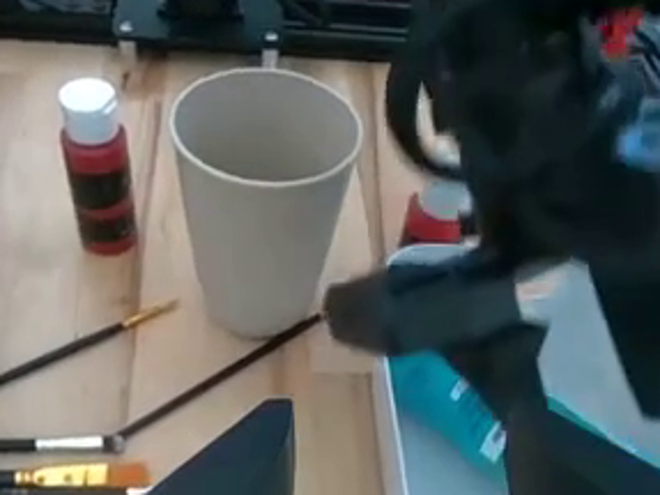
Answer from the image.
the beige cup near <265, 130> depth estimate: 37.2cm.
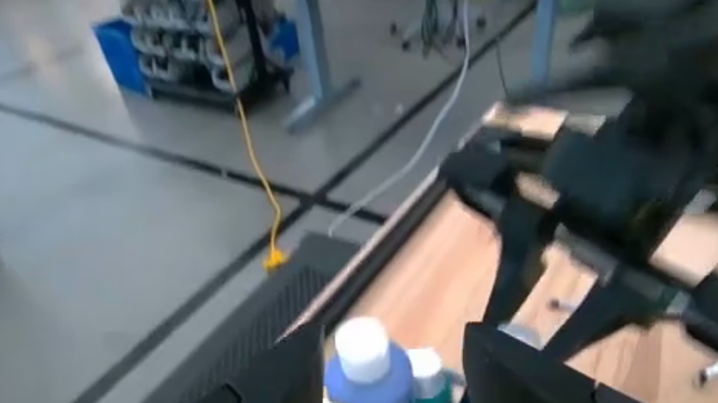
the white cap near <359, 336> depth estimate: 26.0cm.
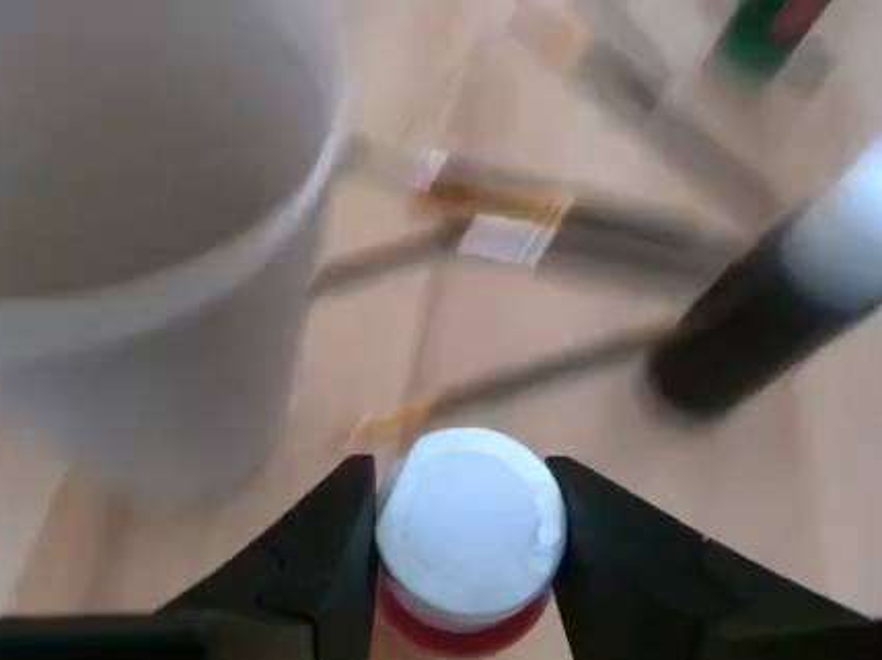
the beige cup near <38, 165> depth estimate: 14.0cm.
